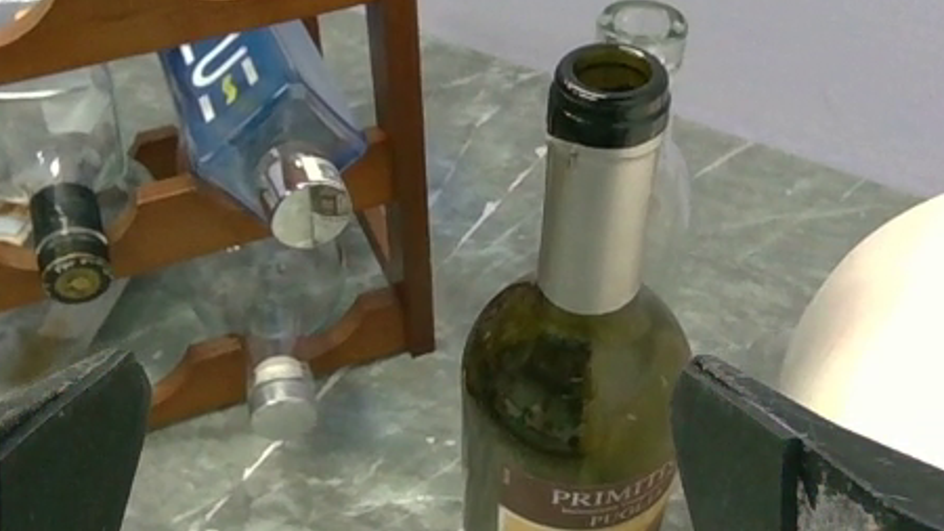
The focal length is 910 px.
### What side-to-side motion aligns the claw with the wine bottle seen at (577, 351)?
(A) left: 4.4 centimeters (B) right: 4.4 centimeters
(B)

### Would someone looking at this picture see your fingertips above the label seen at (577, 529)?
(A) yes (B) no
(A)

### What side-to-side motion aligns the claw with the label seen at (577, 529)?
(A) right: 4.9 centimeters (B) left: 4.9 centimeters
(A)

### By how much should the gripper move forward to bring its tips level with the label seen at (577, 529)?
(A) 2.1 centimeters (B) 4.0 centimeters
(B)

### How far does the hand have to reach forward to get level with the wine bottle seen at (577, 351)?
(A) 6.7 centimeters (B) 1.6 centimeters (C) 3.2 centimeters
(A)

